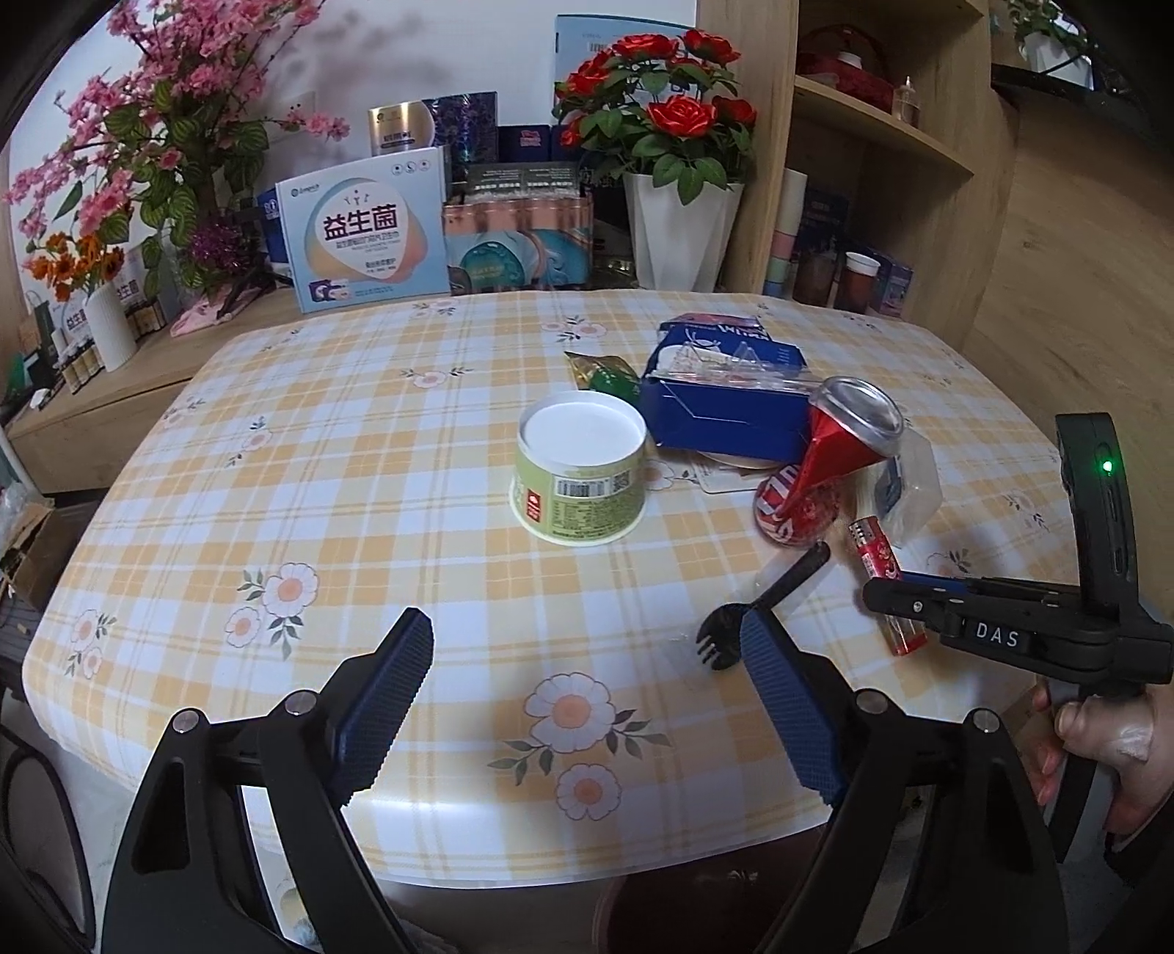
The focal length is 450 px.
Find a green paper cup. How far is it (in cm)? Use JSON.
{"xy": [577, 492], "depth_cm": 23.5}
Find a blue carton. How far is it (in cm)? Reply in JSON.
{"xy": [687, 415], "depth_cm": 27.3}
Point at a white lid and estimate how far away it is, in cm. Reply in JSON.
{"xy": [858, 263], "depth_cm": 60.1}
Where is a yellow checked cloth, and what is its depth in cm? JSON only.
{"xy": [323, 485], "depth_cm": 28.1}
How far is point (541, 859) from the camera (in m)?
0.14
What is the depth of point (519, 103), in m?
0.62
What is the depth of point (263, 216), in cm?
60.2
